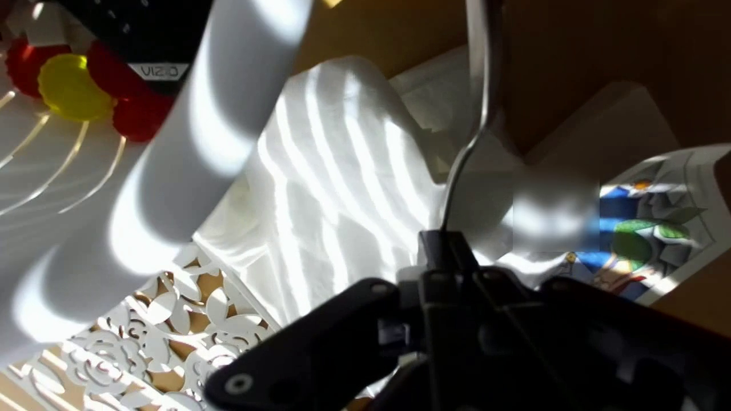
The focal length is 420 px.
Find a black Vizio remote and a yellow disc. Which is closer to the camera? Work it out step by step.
Black Vizio remote: at (148, 29), depth ≈ 17.5 cm
Yellow disc: at (75, 97), depth ≈ 20.5 cm
Compare the depths: 17.5 < 20.5
Answer: black Vizio remote
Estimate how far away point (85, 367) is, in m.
0.261
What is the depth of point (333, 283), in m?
0.236
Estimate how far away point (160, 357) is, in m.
0.260
